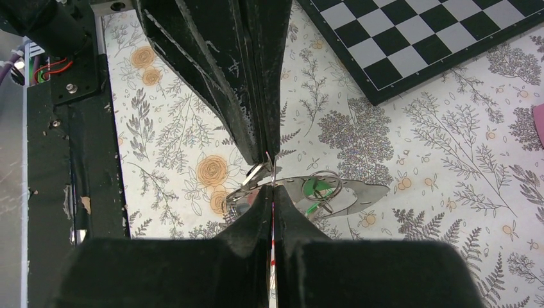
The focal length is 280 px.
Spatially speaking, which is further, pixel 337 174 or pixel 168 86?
pixel 168 86

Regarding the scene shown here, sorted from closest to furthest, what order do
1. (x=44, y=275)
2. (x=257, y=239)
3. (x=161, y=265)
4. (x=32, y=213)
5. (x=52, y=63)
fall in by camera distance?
(x=161, y=265) < (x=257, y=239) < (x=44, y=275) < (x=32, y=213) < (x=52, y=63)

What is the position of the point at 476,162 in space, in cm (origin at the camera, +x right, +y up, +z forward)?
(23.1, -0.6, 31.4)

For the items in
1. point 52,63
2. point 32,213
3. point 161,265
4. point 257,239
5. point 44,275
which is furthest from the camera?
point 52,63

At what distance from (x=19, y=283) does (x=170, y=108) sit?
0.880ft

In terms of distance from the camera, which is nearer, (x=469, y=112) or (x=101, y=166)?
(x=469, y=112)

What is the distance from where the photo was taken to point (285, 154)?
0.34 m

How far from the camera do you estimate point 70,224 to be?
333 mm

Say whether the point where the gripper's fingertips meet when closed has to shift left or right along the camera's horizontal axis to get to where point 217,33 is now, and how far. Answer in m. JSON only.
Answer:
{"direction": "left", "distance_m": 0.018}

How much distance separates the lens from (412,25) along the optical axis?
35.8 cm

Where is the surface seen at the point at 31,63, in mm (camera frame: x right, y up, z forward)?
(-379, 146, 428)

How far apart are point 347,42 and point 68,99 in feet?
1.29

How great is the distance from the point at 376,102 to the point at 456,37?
13.8cm

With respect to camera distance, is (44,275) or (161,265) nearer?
(161,265)

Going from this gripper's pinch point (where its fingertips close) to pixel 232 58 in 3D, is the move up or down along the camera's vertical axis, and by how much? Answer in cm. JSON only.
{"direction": "up", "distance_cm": 5.3}

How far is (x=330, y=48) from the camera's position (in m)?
0.38

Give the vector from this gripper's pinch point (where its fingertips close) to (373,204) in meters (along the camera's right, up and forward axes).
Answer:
(0.112, -0.035, 0.161)

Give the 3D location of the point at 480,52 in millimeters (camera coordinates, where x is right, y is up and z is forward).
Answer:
(254, 129, 338)

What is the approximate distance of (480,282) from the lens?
275 mm

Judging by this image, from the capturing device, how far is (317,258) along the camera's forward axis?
0.03m

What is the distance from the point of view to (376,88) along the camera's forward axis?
13.15 inches

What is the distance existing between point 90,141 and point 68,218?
10.3 cm

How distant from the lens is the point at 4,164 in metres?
0.37

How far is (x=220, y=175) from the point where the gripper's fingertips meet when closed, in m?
0.20

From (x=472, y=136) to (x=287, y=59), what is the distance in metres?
0.25

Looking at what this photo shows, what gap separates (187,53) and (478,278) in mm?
335

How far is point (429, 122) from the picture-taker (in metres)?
0.34
